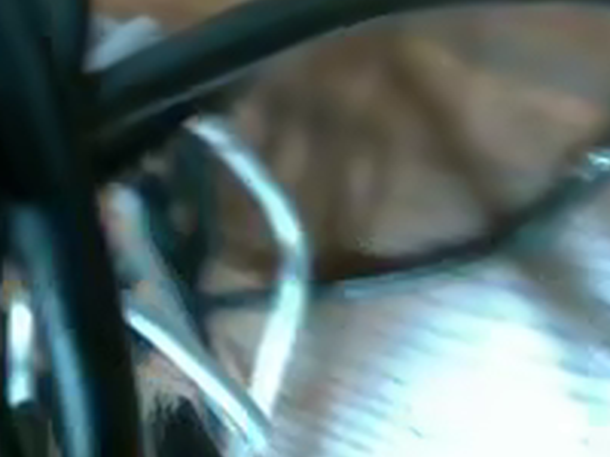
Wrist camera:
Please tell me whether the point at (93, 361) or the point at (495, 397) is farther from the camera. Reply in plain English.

The point at (495, 397) is the more distant one.

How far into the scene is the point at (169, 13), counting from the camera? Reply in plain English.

It's roughly 19.6 centimetres from the lens.

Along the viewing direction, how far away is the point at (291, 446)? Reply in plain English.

Roughly 20.2 centimetres.

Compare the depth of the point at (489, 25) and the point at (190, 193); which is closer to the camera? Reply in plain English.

The point at (489, 25), it seems.

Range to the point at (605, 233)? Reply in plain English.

The camera is 16.5 centimetres from the point at (605, 233).

